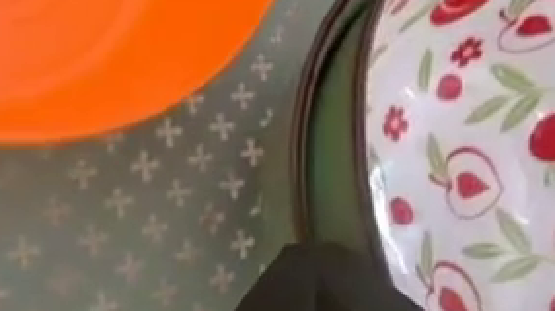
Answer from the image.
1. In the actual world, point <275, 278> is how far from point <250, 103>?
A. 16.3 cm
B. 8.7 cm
B
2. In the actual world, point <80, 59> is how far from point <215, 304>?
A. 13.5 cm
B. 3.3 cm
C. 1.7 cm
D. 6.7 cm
D
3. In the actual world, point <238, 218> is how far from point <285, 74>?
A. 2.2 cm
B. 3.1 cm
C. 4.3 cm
C
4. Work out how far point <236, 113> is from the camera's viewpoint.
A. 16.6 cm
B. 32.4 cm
A
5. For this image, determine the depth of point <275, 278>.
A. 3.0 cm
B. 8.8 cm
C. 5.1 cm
B
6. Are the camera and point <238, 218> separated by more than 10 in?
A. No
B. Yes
A
